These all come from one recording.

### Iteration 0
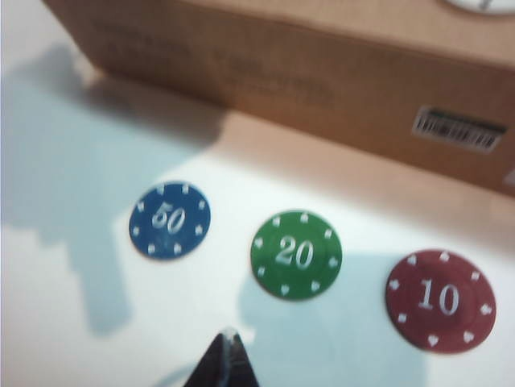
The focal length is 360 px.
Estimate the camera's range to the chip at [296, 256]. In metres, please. 0.154 m
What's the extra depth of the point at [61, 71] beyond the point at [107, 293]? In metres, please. 0.061 m
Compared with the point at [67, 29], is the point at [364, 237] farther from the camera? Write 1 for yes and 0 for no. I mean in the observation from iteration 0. 0

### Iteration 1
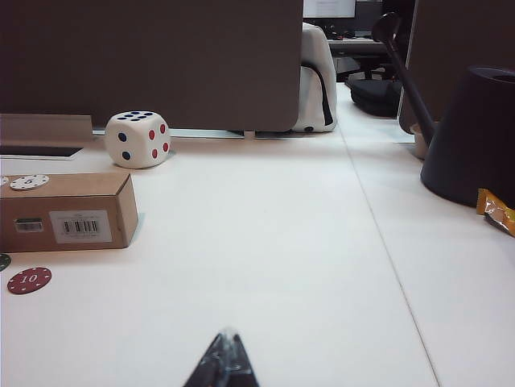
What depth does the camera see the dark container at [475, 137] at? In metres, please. 0.481 m
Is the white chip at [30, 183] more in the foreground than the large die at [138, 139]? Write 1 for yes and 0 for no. 1
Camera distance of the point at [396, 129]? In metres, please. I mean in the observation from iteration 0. 0.144 m
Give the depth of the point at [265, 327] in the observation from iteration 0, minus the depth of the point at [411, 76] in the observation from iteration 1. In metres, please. -0.511 m
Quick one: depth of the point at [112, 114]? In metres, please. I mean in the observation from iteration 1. 0.767 m
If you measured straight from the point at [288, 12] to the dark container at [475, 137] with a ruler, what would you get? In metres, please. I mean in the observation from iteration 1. 0.383 m
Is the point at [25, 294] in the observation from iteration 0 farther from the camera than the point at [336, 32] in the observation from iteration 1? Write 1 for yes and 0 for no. 0
